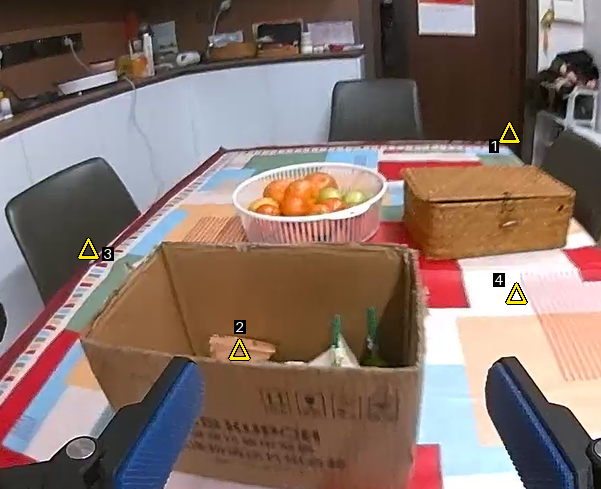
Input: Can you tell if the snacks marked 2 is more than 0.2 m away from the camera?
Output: Yes
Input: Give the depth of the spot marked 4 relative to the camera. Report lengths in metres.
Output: About 0.5 m
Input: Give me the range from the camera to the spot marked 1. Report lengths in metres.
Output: About 2.3 m
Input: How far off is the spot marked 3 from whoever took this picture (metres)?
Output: About 1.0 m
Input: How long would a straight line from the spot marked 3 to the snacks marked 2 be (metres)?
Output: About 0.7 m
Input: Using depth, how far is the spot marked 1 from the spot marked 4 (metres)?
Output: About 2.2 m
